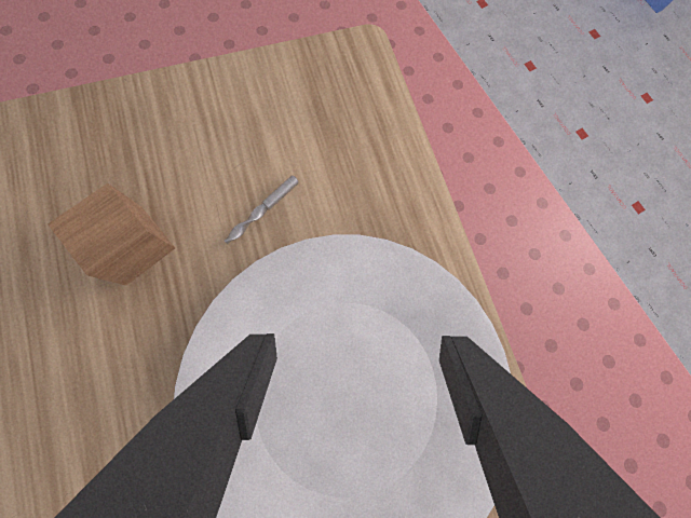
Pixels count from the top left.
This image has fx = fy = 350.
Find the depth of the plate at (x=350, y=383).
22.5 centimetres
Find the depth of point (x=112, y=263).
20.4 centimetres
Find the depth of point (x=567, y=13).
139.2 centimetres
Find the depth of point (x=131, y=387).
22.0 centimetres
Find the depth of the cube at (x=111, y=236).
20.1 centimetres
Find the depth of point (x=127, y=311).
23.0 centimetres
